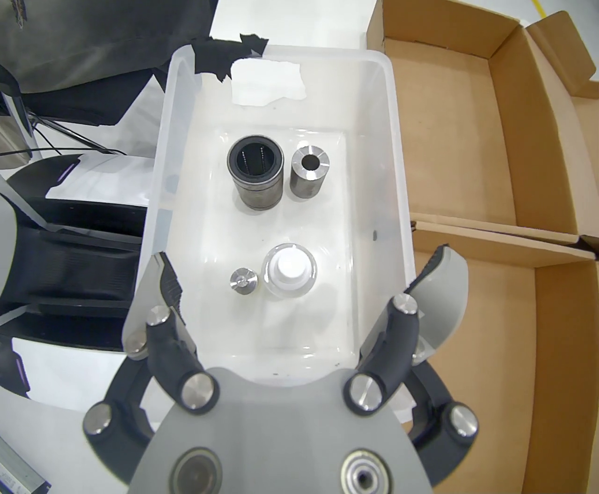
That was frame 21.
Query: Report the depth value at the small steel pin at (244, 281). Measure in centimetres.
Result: 21.9 centimetres
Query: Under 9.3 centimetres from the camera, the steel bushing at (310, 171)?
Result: No
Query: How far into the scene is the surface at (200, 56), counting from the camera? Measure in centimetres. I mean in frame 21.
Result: 19.7 centimetres
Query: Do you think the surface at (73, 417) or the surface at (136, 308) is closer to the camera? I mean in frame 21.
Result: The surface at (136, 308)
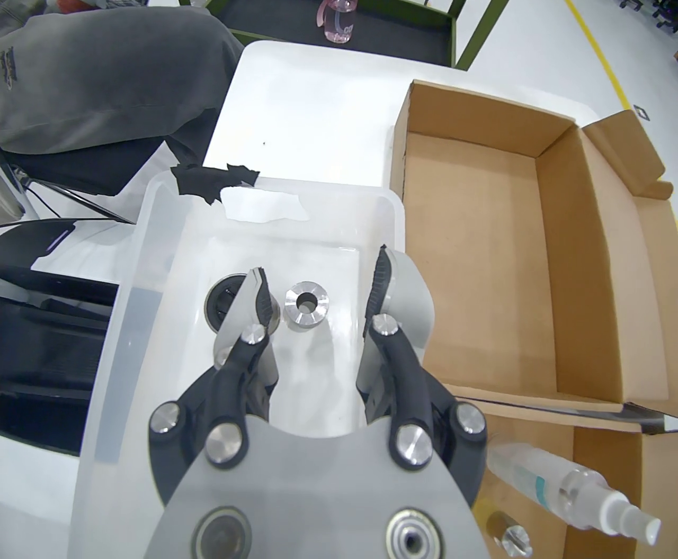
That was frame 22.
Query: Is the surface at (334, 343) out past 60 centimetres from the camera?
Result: No
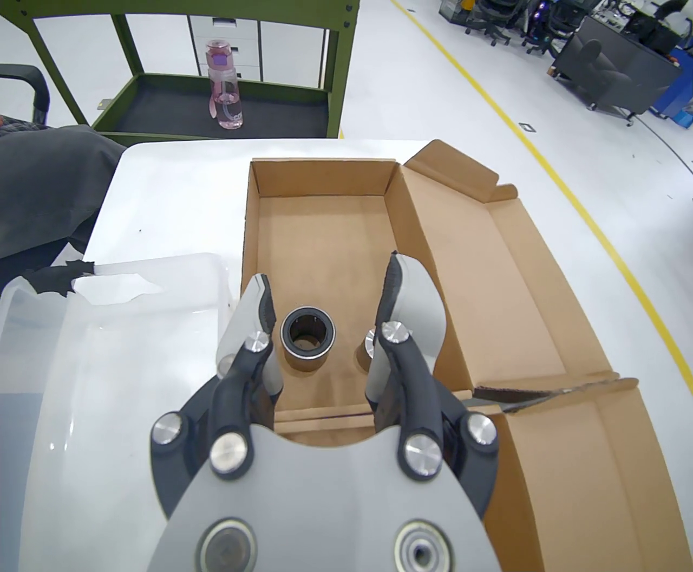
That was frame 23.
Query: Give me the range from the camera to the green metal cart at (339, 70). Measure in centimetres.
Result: 53.1 centimetres
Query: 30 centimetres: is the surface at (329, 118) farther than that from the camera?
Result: Yes
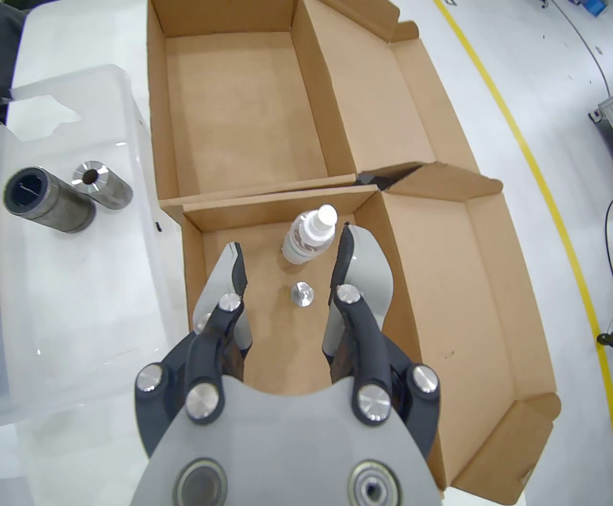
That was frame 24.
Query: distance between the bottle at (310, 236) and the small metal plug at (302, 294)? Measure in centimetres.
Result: 8.1 centimetres
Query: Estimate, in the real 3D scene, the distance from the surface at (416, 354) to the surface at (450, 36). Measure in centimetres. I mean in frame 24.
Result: 213.1 centimetres
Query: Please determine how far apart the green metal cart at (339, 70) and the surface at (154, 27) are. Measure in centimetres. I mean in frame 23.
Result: 270.9 centimetres
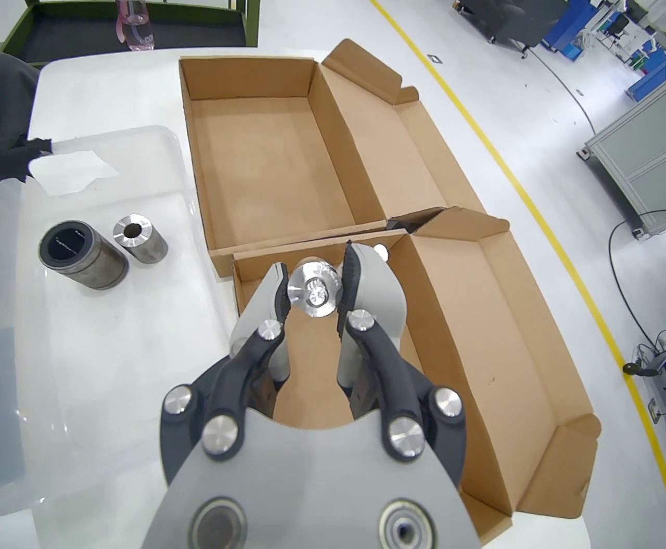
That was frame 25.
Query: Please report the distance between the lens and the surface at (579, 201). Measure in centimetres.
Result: 177.3 centimetres
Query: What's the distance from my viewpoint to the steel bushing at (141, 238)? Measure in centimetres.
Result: 25.9 centimetres
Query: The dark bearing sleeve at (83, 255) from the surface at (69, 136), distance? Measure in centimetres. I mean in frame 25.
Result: 25.9 centimetres
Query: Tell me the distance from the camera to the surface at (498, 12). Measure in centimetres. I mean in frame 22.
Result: 40.8 centimetres
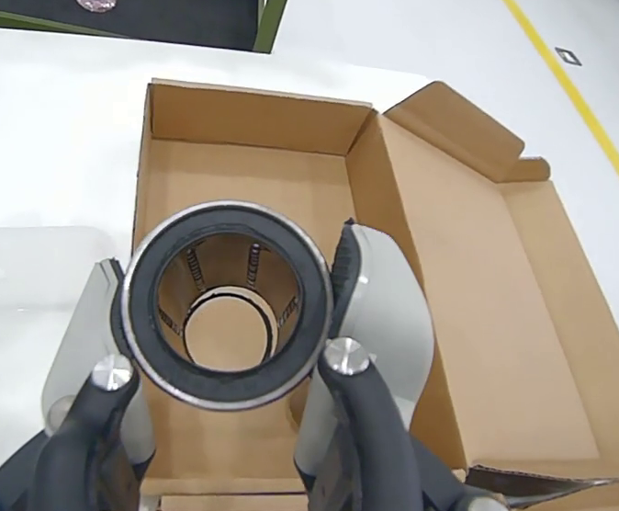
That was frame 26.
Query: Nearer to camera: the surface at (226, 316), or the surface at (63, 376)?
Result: The surface at (63, 376)
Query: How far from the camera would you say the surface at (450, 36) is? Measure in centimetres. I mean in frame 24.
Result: 142.1 centimetres
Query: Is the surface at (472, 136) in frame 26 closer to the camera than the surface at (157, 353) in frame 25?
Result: No
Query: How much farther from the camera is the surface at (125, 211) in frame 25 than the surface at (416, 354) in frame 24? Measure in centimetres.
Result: 7.6 centimetres
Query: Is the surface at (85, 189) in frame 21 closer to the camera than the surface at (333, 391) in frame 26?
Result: No
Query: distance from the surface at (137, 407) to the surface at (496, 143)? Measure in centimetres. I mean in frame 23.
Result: 218.8 centimetres
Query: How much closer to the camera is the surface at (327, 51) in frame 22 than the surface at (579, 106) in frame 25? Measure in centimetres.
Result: 228.2 centimetres
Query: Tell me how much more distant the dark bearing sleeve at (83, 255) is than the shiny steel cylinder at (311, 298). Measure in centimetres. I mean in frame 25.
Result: 10.6 centimetres
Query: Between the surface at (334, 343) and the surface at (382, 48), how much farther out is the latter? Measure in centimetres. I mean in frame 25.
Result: 148.6 centimetres
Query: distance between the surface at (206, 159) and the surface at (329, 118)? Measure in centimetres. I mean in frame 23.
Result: 32.2 centimetres
